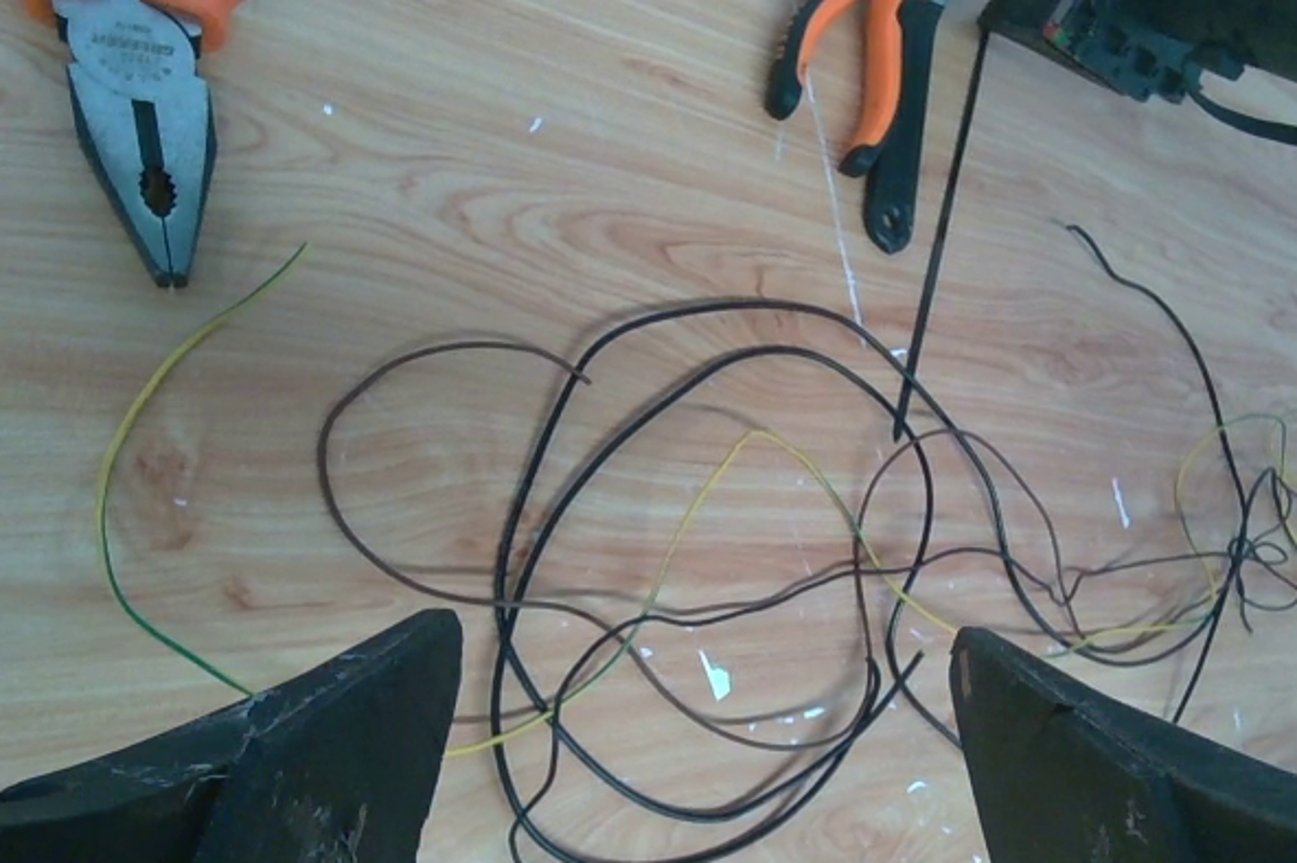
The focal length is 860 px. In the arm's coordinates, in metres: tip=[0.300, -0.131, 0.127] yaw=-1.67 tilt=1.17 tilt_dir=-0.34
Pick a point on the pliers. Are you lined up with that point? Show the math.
Pliers: pixel (145, 119)
Spot straight below the gripper: (507, 670)
Error right in the picture ≈ -0.106 m
Error up in the picture ≈ 0.123 m
Picture right, in the arm's axes = (cos(yaw), sin(yaw)) = (cos(-1.67), sin(-1.67)) = (-0.099, -0.995)
Picture up, in the arm's axes = (-sin(yaw), cos(yaw)) = (0.995, -0.099)
Move = error right · picture right + error up · picture up = -0.106 · (-0.099, -0.995) + 0.123 · (0.995, -0.099) = (0.133, 0.093) m
Target = tip + move = (0.300, -0.131) + (0.133, 0.093) = (0.433, -0.038) m
Distance to move = √(0.133² + 0.093²) = 0.162 m
Lined up (within 0.02 m)? 0.162 ≥ 0.02, so no
